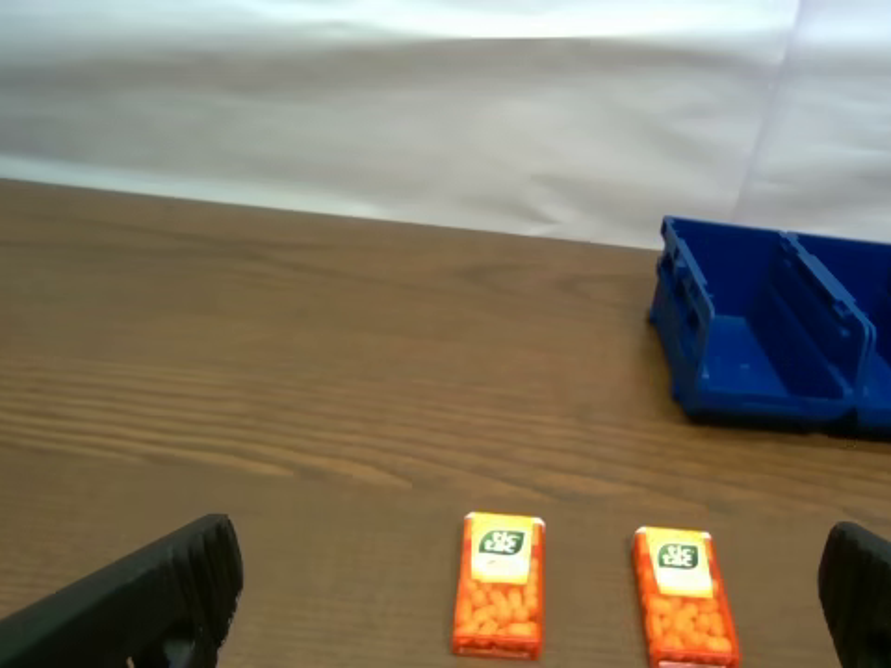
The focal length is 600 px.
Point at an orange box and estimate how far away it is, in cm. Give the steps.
Location: (500, 587)
Opposite edges: (460, 582), (543, 589)
Size in the image = sqrt((543 - 460)^2 + (589 - 582)^2) = 83 px
Physical size ≈ 3.6 cm
Distance from the camera = focal length * physical size / size in the image = 600 * 3.6 / 83 = 26.0 cm
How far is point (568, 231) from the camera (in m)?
0.60
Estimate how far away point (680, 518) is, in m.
0.32
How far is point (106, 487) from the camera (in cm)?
29.5
